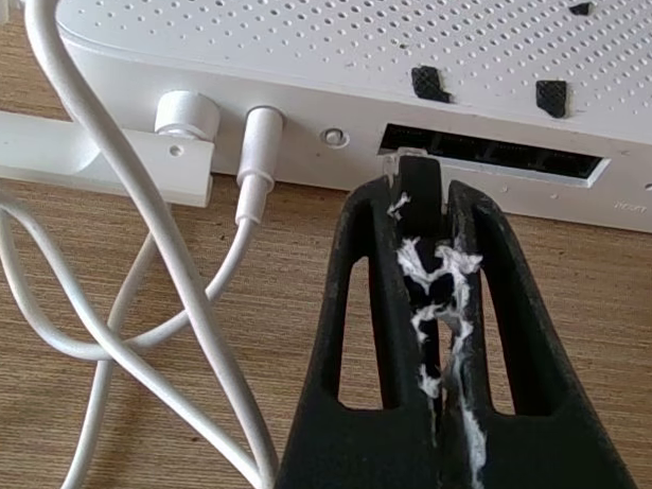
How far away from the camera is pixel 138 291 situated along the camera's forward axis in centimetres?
16.0

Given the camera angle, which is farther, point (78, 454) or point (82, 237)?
point (82, 237)

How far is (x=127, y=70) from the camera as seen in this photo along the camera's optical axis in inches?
6.03

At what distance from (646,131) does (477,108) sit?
0.142ft

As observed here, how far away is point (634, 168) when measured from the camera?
16.9 cm

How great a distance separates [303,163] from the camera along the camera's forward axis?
17.5 cm

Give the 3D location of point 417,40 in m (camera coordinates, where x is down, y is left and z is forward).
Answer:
(-0.050, -0.022, 0.167)

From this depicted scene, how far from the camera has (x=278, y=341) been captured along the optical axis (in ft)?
0.52

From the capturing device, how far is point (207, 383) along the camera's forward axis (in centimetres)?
15.1

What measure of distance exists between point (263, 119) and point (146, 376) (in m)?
0.06

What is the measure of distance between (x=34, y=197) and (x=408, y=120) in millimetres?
92

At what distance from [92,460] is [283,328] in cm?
4.9

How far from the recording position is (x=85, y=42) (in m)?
0.15

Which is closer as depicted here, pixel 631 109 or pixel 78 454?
pixel 78 454

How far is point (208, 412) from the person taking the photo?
147 mm

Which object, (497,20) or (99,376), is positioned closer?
(99,376)

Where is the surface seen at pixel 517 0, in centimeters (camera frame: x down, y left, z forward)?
(-6.6, -5.2, 18.3)
